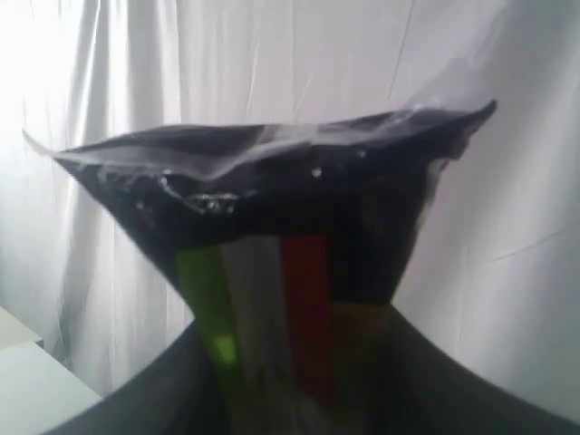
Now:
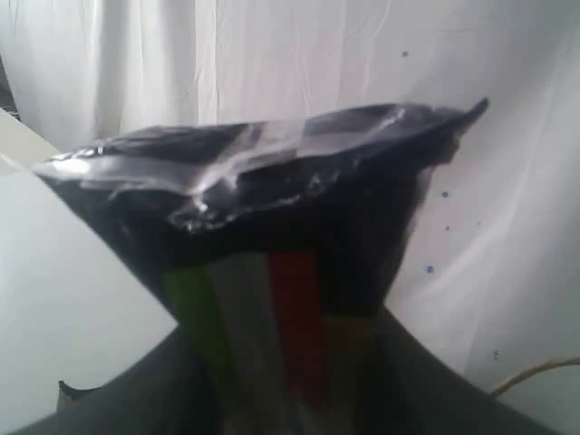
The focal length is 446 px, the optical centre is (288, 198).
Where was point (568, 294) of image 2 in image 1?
out of view
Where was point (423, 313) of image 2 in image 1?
out of view
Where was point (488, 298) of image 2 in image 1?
out of view
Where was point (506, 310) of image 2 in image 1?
out of view
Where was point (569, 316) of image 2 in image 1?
out of view
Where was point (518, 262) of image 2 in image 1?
out of view
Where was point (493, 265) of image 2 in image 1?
out of view
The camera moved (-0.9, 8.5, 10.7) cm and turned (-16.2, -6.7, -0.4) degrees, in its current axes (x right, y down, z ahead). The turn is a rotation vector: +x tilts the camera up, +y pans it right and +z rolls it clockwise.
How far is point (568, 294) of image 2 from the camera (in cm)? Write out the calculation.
Match in image 1: out of view, so can't triangulate
Estimated depth ≈ 45.4 cm
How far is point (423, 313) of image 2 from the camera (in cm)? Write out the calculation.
Match in image 1: out of view, so can't triangulate
Estimated depth ≈ 60.7 cm
